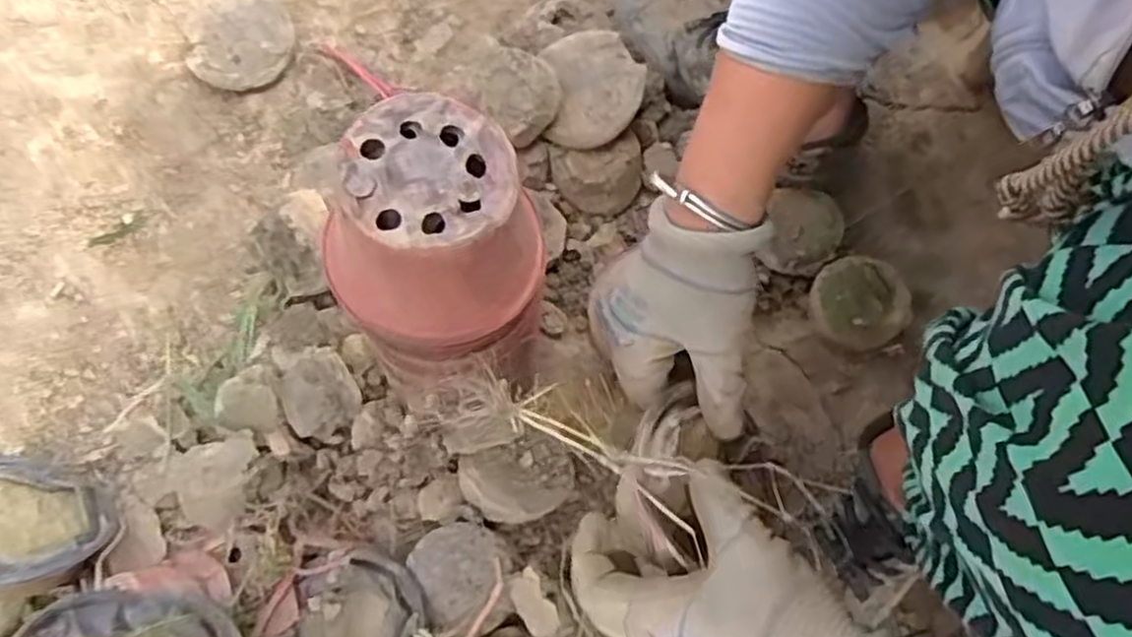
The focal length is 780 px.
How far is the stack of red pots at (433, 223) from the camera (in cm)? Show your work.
Opposite edges: (433, 93), (433, 362)
Real span ≈ 11.5 cm
Span in pixels = 362 - 93 = 269 px
Distance from the camera = focal length * real span / span in pixels = 780 * 11.5 / 269 = 33.3 cm
